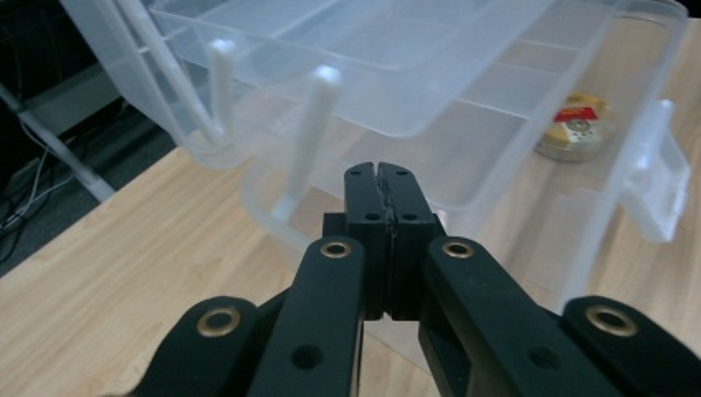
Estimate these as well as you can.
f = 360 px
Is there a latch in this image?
yes
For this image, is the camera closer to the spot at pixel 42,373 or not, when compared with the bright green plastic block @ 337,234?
not found
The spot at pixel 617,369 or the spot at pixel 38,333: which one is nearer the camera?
spot at pixel 617,369
